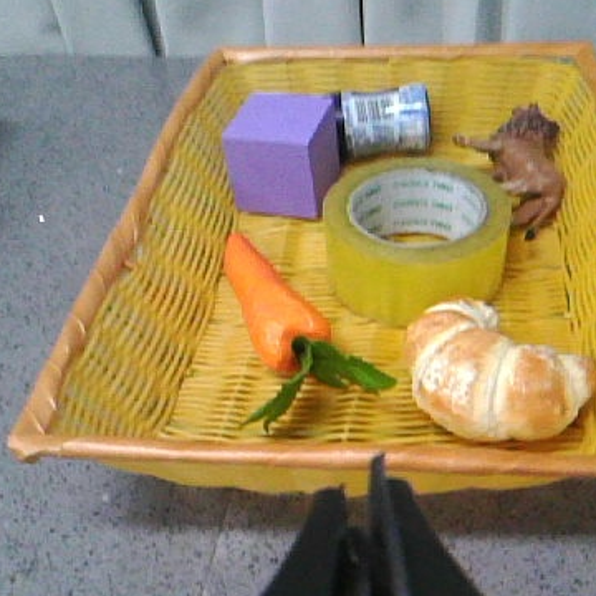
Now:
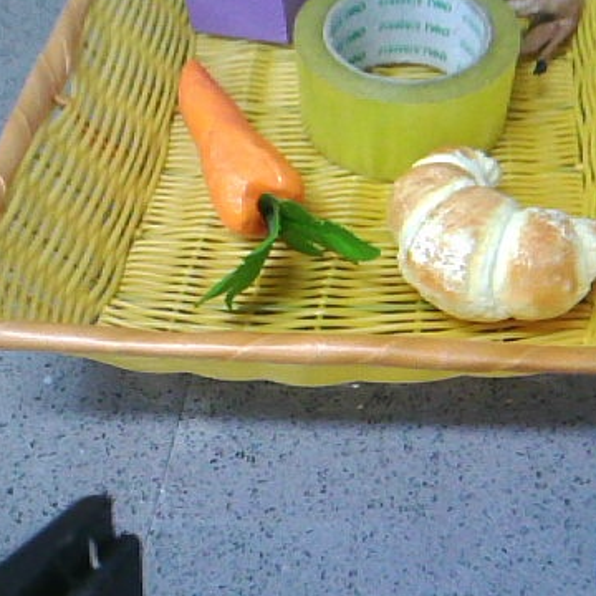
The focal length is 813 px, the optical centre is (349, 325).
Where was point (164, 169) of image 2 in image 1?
[211, 320]
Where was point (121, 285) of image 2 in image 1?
[173, 415]
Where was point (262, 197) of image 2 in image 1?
[296, 339]
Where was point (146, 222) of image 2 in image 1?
[195, 363]
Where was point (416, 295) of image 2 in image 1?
[428, 420]
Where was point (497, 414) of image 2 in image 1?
[503, 526]
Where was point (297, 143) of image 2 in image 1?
[324, 297]
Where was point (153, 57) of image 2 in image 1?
[203, 230]
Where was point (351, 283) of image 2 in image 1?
[372, 411]
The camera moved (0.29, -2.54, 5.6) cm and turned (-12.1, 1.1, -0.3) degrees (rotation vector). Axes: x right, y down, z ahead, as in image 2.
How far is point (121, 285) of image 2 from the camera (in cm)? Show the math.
Same point in image 1: (173, 415)
Lens distortion: small
Without the rotation = (173, 415) rotated by (12.1, -1.1, 0.3) degrees = (157, 242)
Disparity in y = 242 - 285 = -43 px
Pixels from centre = 242 - 325 = -83 px
Depth = (focal length * move down - pixels from centre * move ahead) / disparity = (813 * (-2.54) - (-83) * 5.6) / (-43) = (-2065.02 - (-464.8)) / (-43) = -1600.22 / (-43) = 37.2 cm
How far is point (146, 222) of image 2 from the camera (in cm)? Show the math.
Same point in image 1: (195, 363)
Lens distortion: small
Without the rotation = (195, 363) rotated by (12.1, -1.1, 0.3) degrees = (177, 189)
Disparity in y = 189 - 222 = -33 px
Pixels from centre = 189 - 325 = -136 px
Depth = (focal length * move down - pixels from centre * move ahead) / disparity = (813 * (-2.54) - (-136) * 5.6) / (-33) = (-2065.02 - (-761.6)) / (-33) = -1303.42 / (-33) = 39.5 cm
